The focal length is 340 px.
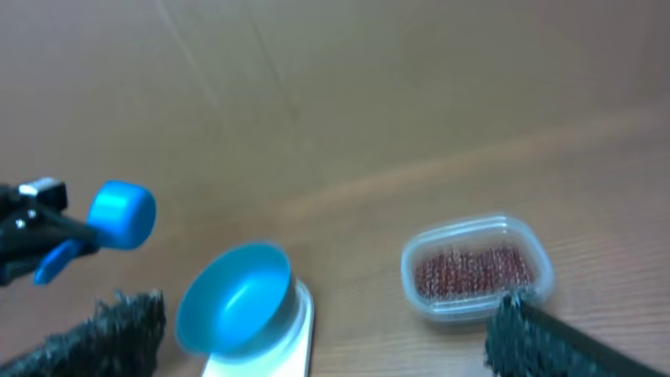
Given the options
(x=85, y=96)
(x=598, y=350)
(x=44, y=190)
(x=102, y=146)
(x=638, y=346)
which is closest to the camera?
(x=598, y=350)

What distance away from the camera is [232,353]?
404mm

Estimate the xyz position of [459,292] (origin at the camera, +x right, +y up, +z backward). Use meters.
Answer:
(0.149, -0.124, -0.397)

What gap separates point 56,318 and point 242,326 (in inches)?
21.15

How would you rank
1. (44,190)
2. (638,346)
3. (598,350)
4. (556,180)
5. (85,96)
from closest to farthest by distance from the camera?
(598,350) < (638,346) < (44,190) < (556,180) < (85,96)

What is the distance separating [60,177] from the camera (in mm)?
784

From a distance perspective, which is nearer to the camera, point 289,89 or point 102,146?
point 289,89

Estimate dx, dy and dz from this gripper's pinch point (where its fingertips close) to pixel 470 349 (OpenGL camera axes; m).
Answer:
(0.162, -0.155, -0.300)

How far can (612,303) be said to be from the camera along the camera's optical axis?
37.9 cm

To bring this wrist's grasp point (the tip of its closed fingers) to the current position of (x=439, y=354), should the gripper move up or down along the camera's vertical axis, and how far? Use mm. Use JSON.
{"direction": "down", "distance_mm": 165}

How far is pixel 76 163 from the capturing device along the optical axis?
2.485ft

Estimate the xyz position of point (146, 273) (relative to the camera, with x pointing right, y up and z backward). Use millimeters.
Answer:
(-412, -192, -748)

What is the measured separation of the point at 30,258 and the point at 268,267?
0.918 ft

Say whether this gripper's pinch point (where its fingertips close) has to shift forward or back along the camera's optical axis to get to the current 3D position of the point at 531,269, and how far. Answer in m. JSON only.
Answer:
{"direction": "forward", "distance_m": 0.302}

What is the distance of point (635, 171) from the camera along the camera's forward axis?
1.651ft

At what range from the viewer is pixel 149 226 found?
41.8 centimetres

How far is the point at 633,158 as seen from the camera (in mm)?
522

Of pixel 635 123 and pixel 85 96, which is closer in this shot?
pixel 635 123

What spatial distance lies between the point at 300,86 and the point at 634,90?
24.04 inches

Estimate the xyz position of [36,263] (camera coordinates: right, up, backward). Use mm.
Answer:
(-314, -81, -357)

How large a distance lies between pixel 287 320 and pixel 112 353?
0.394 metres

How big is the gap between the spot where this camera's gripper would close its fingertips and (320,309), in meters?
0.444

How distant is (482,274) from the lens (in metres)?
0.408

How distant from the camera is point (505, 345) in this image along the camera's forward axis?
90 mm

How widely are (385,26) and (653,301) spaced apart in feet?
1.682

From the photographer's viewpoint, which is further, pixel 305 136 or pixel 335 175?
pixel 335 175

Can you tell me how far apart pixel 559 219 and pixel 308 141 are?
1.499ft
